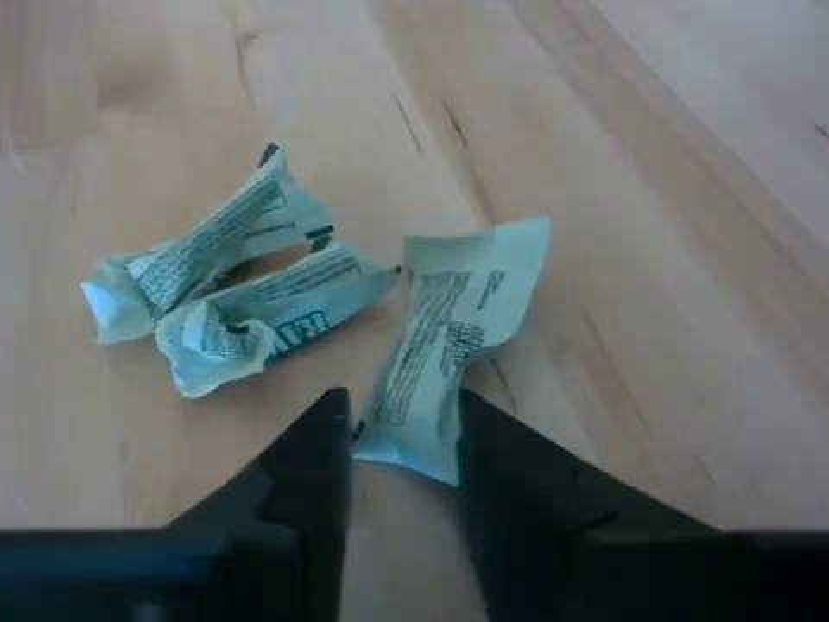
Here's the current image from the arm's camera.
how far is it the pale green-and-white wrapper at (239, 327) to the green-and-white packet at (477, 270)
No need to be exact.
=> 2 inches
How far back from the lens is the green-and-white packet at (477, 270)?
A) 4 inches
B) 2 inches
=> A)
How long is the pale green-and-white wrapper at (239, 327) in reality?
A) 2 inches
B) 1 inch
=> A)
